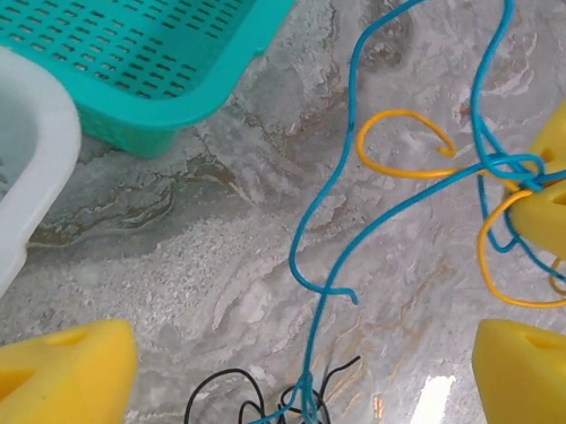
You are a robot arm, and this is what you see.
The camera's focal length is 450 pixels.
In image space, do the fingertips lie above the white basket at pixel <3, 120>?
no
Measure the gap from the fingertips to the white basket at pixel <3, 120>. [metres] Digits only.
0.155
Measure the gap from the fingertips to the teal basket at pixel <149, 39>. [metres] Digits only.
0.281
